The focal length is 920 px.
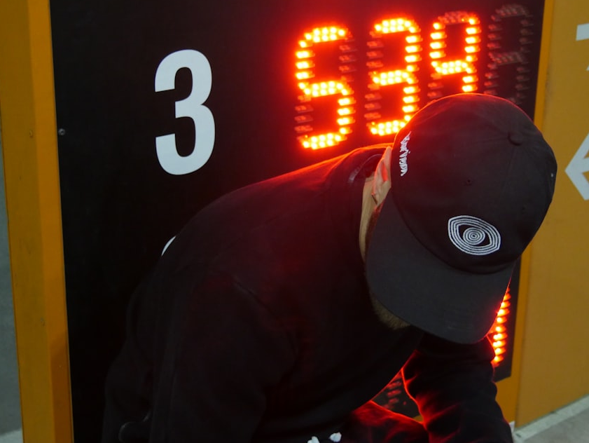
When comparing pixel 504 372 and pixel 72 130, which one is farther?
pixel 504 372

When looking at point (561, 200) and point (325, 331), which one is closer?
point (325, 331)

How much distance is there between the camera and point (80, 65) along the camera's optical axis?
1804 mm

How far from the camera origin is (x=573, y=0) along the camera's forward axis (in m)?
2.69

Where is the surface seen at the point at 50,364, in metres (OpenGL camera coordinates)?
(-0.51, -0.30, -1.96)

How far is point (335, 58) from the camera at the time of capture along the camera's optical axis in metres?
2.17

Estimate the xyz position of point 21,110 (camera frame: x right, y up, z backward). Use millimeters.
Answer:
(-536, 218, -1818)

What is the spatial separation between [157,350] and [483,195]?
67 centimetres

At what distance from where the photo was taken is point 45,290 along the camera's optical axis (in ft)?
6.22

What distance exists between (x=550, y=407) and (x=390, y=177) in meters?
1.94

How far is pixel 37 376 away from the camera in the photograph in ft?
6.67

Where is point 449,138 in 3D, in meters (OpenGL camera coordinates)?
(0.26, 0.14, -1.56)

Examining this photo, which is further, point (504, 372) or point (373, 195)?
point (504, 372)

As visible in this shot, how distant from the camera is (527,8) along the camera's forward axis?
253cm

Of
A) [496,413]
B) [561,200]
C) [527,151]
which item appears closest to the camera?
[527,151]

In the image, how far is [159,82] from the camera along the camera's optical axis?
1.92m

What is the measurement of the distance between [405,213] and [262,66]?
2.11 feet

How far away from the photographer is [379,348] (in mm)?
1888

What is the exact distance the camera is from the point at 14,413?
3.28m

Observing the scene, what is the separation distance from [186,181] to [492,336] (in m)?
1.26

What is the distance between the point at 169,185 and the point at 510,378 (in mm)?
1537

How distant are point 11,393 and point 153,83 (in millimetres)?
1916

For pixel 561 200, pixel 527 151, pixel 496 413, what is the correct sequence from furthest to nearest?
1. pixel 561 200
2. pixel 496 413
3. pixel 527 151
